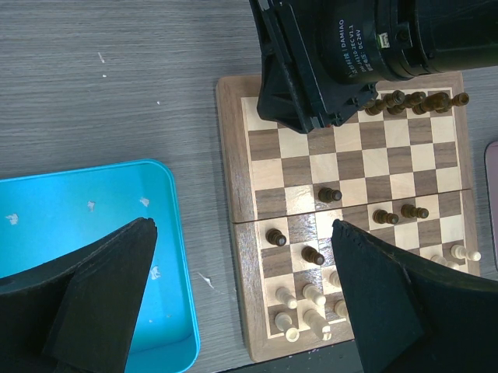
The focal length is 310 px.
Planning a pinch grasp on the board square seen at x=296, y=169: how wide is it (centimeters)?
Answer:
2.9
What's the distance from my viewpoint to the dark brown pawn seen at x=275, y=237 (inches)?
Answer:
11.7
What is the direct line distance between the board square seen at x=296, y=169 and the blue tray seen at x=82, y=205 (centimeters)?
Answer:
21.1
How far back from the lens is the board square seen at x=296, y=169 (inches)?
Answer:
12.2
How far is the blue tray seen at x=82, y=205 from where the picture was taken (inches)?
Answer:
11.3
